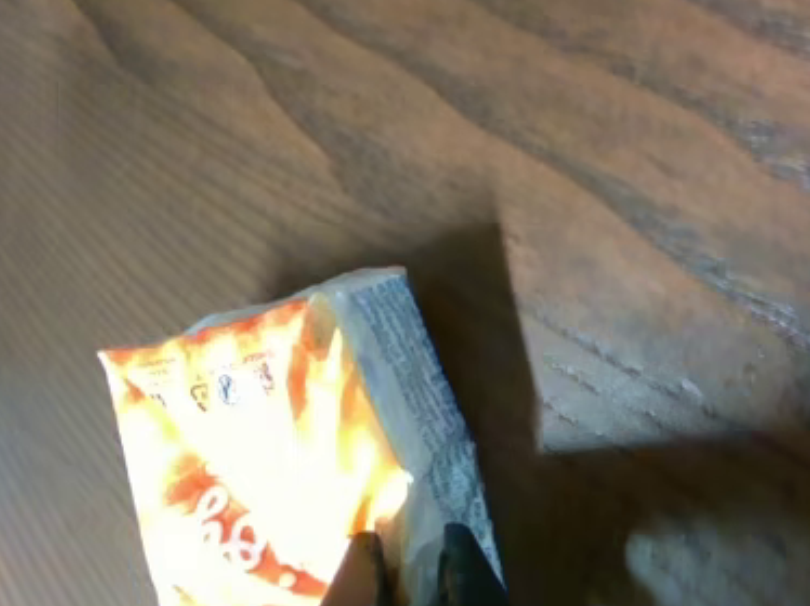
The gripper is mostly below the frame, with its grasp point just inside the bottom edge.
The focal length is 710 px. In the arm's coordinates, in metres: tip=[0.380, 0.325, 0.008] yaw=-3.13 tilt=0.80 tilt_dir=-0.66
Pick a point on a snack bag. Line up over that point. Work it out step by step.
Snack bag: at (297, 442)
Spot straight below the gripper: (470, 560)
Error right in the picture ~ -0.013 m
Error up in the picture ~ 0.019 m
Picture right, in the arm's axes = (cos(yaw), sin(yaw)) = (cos(-3.13), sin(-3.13)) = (-1.000, -0.012)
Picture up, in the arm's axes = (-sin(yaw), cos(yaw)) = (0.012, -1.000)
Move = error right * picture right + error up * picture up = -0.013 * (-1.000, -0.012) + 0.019 * (0.012, -1.000) = (0.013, -0.019) m
Goal = tip + move = (0.380, 0.325) + (0.013, -0.019) = (0.393, 0.306) m
Length of the move = sqrt(0.013**2 + (-0.019)**2) = 0.023 m
Lined up before the move (within 0.02 m)? 0.023 >= 0.02, so no
